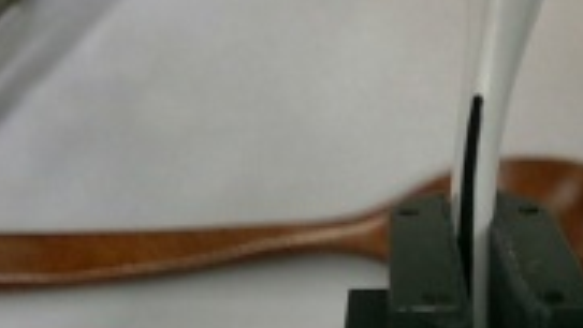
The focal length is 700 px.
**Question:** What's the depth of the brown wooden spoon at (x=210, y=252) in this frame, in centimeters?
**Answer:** 18.9 centimeters

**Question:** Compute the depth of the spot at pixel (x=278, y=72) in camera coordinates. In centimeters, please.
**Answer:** 21.2 centimeters

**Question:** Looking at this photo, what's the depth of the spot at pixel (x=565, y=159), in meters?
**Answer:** 0.192 meters

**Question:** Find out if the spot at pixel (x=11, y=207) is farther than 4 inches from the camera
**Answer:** yes

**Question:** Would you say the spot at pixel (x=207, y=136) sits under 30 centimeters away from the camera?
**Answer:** yes

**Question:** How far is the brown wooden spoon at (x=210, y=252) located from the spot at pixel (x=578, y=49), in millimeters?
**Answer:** 124 millimeters

